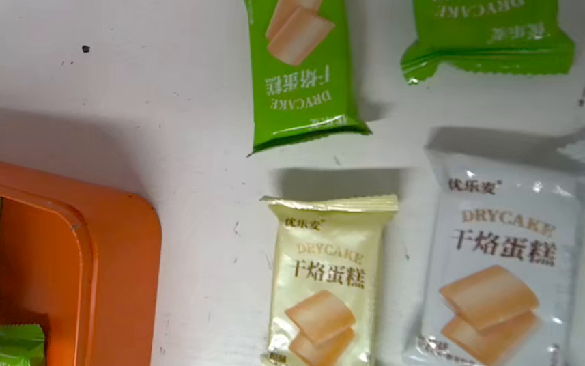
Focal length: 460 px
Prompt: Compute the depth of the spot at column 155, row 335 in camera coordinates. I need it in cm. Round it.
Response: roughly 25 centimetres

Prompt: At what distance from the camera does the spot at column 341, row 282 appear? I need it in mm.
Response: roughly 204 millimetres

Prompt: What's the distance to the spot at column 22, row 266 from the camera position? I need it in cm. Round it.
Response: roughly 27 centimetres

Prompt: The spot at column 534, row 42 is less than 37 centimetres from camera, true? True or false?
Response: true

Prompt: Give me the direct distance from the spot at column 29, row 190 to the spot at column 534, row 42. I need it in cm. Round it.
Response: roughly 22 centimetres

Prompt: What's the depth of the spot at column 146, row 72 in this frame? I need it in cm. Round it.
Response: roughly 24 centimetres

